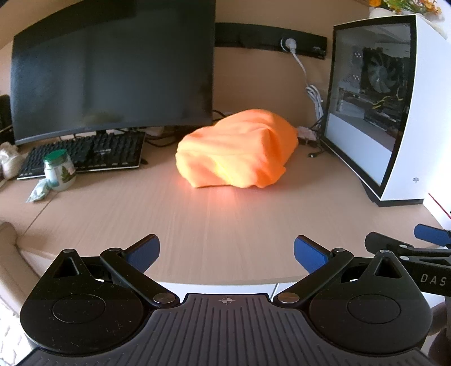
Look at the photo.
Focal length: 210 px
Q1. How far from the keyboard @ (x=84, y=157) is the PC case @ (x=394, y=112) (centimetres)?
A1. 70.9 centimeters or so.

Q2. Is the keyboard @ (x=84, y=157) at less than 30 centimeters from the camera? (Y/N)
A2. N

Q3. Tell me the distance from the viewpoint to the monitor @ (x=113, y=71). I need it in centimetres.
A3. Around 40.3 centimeters.

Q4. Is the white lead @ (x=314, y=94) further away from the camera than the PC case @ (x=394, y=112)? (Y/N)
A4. Y

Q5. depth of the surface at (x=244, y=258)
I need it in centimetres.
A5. 27.0 centimeters, roughly.

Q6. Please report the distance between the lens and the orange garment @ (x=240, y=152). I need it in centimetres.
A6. 36.1 centimeters.

